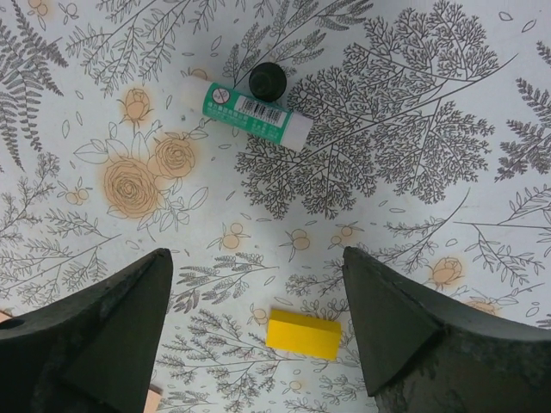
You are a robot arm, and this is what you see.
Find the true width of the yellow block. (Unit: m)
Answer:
0.027
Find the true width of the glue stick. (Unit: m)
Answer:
0.018
